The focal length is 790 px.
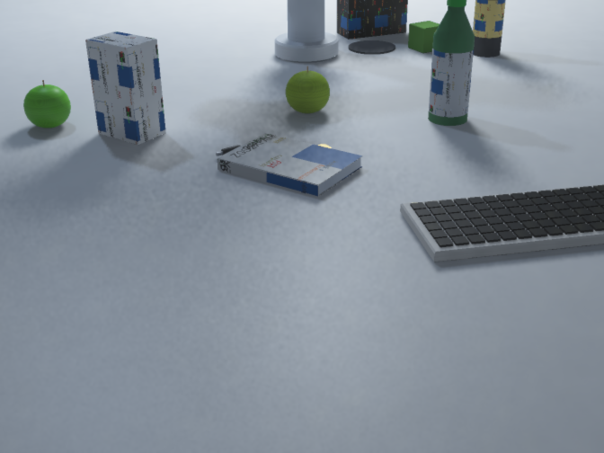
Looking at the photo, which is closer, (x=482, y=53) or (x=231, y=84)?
(x=231, y=84)

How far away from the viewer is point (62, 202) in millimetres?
1043

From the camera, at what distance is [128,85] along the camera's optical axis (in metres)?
1.180

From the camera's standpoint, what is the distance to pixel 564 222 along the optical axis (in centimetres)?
94.0

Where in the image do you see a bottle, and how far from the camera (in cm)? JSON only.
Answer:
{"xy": [451, 67], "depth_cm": 123.5}

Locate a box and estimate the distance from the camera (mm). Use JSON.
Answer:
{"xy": [127, 86], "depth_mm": 1183}

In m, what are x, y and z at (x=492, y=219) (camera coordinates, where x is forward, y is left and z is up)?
(0.948, -0.229, 0.008)

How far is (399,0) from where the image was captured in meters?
1.778

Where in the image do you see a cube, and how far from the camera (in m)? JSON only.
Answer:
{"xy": [421, 36], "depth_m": 1.650}

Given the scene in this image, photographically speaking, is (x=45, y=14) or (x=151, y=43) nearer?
(x=151, y=43)

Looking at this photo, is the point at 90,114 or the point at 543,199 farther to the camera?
the point at 90,114

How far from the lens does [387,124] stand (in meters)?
1.289

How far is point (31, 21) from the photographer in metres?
1.977

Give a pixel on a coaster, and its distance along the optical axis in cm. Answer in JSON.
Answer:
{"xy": [371, 47], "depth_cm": 169.7}

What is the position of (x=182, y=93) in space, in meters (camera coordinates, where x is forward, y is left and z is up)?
(1.449, 0.220, 0.245)

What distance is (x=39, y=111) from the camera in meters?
1.252

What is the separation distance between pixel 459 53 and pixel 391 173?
0.250 metres

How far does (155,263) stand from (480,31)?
0.992 m

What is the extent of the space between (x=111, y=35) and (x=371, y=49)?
0.645 meters

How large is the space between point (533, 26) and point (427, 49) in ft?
1.154

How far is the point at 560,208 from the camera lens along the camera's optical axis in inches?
38.33
